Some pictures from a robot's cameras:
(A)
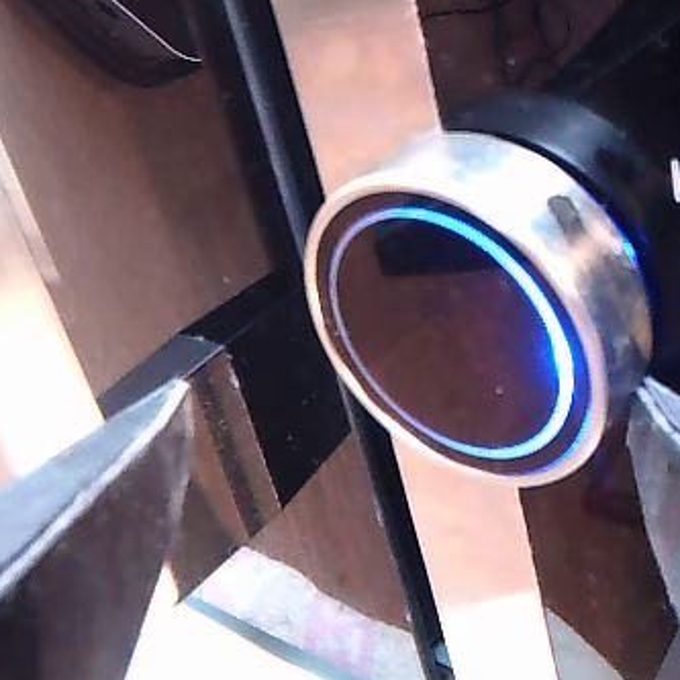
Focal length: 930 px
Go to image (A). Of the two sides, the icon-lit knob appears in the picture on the right.
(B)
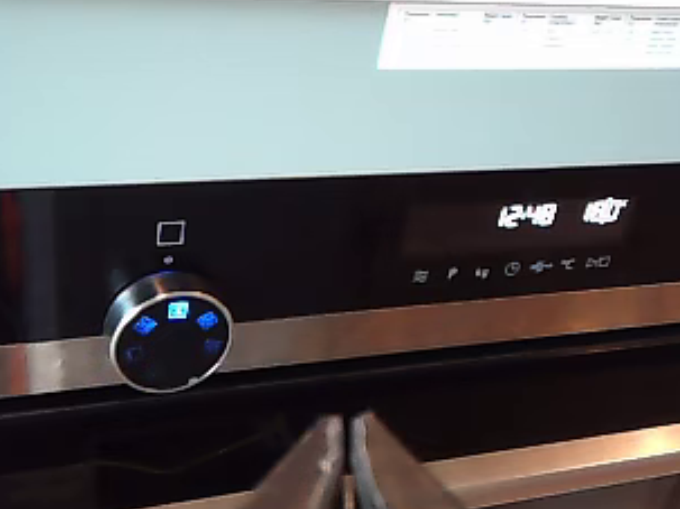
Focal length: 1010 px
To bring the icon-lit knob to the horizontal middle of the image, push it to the right.
